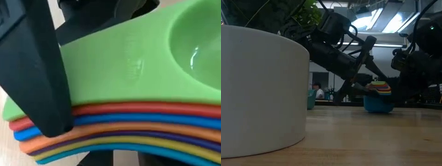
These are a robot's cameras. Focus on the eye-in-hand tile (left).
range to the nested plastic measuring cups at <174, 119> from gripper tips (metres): 0.053
